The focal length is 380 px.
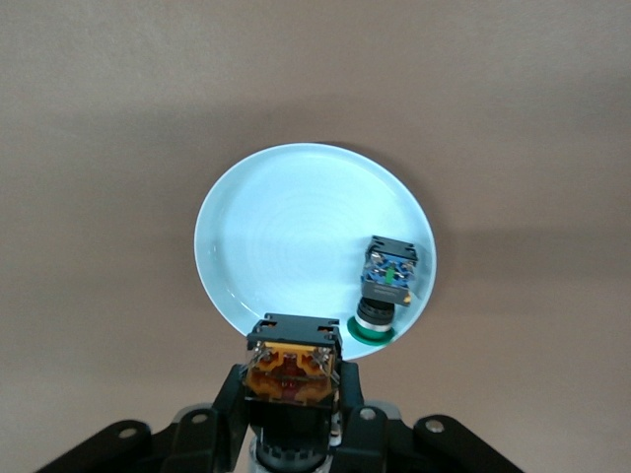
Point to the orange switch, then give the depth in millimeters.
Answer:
[291,367], 140 millimeters

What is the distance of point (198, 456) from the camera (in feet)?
0.299

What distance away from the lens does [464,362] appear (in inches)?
12.97

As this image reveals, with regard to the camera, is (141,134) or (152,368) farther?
(152,368)

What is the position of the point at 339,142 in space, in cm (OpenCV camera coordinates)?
(1.5, -7.0, 27.0)

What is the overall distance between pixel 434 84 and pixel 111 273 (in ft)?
1.024

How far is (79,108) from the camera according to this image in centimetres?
28.9

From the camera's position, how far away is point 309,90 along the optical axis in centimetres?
25.9

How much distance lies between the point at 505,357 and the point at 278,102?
0.903 ft

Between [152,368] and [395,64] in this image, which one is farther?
[152,368]

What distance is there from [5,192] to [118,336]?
0.163 meters

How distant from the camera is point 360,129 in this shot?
0.868ft

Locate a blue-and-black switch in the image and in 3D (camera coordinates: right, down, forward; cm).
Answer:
[385,280], at (4.8, 2.9, 27.5)

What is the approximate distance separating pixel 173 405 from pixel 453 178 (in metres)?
0.362

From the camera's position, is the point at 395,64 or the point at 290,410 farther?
the point at 395,64

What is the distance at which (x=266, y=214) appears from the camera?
0.298m

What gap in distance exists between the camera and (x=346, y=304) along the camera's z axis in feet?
1.042

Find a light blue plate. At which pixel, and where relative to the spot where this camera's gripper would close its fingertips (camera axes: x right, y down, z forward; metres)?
[287, 236], offset (-0.014, -0.065, 0.138)

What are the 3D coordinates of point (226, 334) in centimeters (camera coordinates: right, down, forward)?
(-8.6, 8.8, 35.7)

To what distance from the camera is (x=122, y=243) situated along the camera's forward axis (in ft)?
1.092
